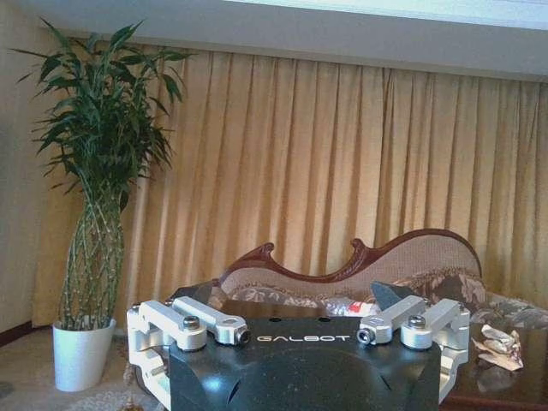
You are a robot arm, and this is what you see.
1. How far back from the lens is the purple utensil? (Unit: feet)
No purple utensil in this image.
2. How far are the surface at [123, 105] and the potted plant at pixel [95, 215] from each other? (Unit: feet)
2
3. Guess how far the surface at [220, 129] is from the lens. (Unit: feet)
9
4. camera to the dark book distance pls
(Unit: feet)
No dark book in this image.
